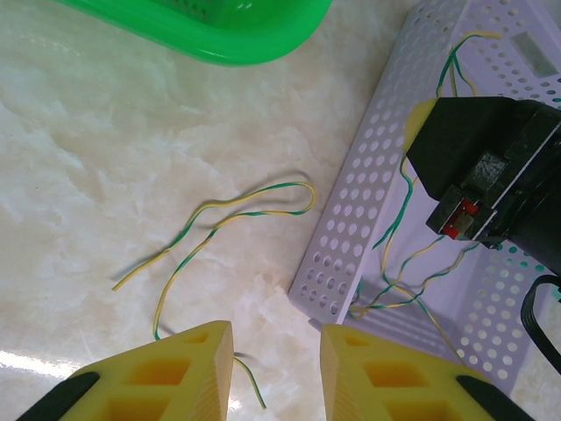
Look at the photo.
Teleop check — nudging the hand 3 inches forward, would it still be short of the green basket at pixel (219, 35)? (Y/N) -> Y.
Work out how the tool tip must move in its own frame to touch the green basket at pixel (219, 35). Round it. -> 3 centimetres left; 8 centimetres up; 11 centimetres forward.
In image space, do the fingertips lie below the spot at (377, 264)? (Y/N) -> Y.
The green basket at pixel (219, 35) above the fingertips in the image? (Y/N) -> Y.
